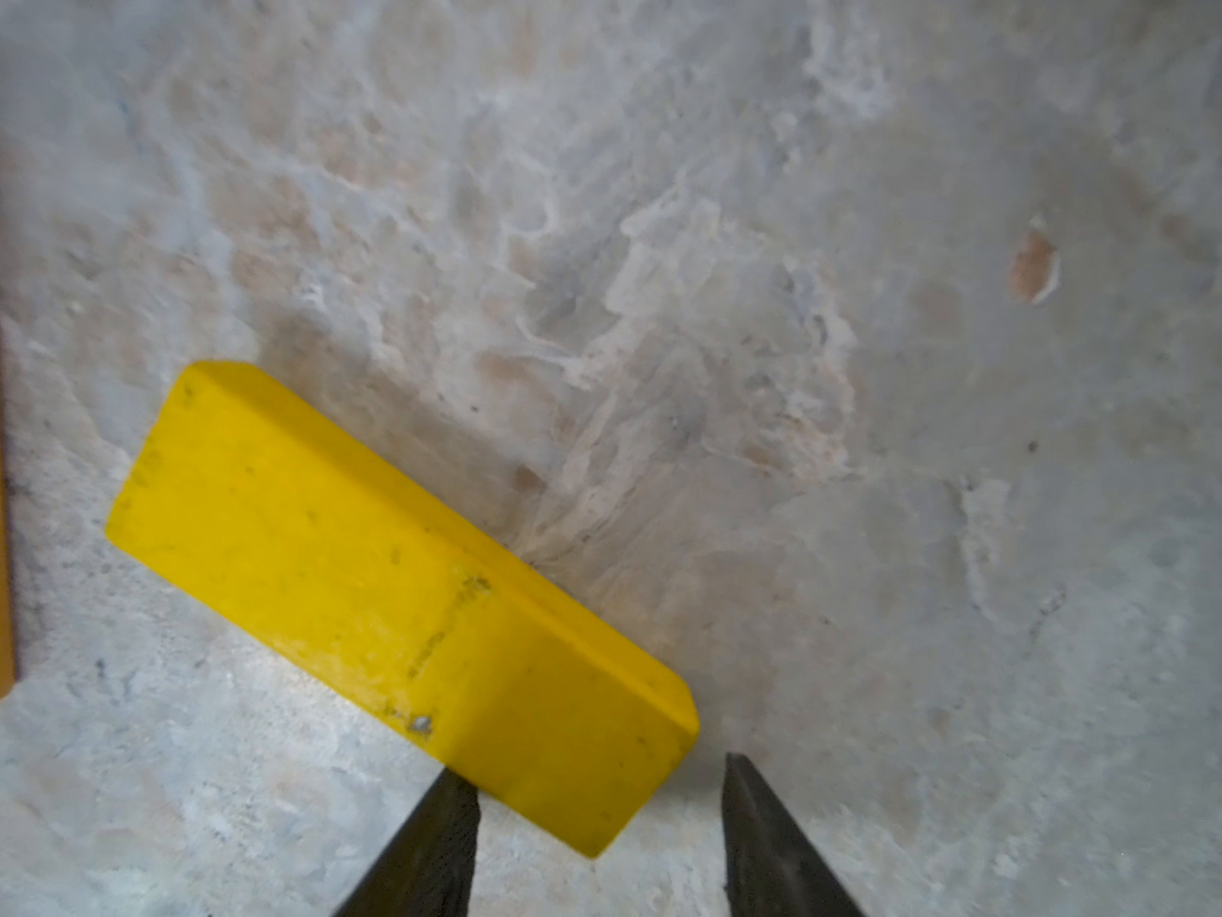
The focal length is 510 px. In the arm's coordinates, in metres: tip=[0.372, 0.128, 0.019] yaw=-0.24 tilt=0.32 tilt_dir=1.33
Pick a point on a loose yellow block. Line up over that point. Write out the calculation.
Loose yellow block: at (389, 587)
Where the gripper would land: (594, 758)
Offset right in the image ≈ -0.030 m
Offset up in the image ≈ 0.039 m
Image right, in the arm's axes = (cos(yaw), sin(yaw)) = (cos(-0.24), sin(-0.24)) = (0.971, -0.238)
Image up, in the arm's axes = (-sin(yaw), cos(yaw)) = (0.238, 0.971)
Move = offset right · image right + offset up · image up = -0.030 · (0.971, -0.238) + 0.039 · (0.238, 0.971) = (-0.020, 0.045) m
Goal = tip + move = (0.372, 0.128) + (-0.020, 0.045) = (0.352, 0.173) m
Length of the move = √((-0.020)² + 0.045²) = 0.049 m
Lined up before moving (within 0.02 m)? 0.049 ≥ 0.02, so no
